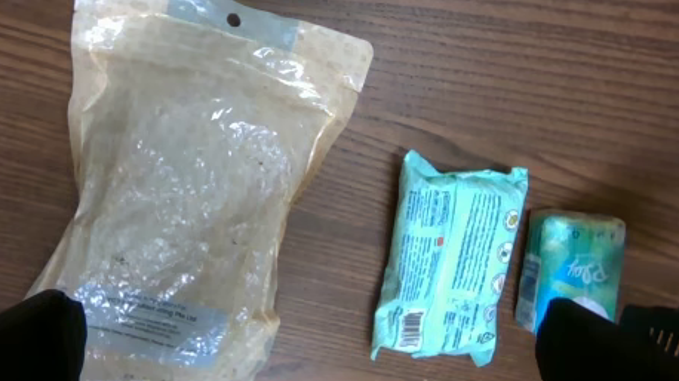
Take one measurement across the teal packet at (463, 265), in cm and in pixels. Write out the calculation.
True span ≈ 7.1 cm
Edges: (391, 252), (506, 273)
Apparent span = √((506 − 391)² + (273 − 252)²) = 117 px
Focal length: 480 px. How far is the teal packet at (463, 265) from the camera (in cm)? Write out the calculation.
Distance from the camera = focal length × true span / apparent span = 480 × 7.1 / 117 = 29.1 cm
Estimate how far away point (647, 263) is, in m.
0.326
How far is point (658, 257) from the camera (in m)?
0.327
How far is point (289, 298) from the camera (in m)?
0.296
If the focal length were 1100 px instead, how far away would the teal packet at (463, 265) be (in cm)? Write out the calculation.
Distance from the camera = focal length × true span / apparent span = 1100 × 7.1 / 117 = 66.8 cm
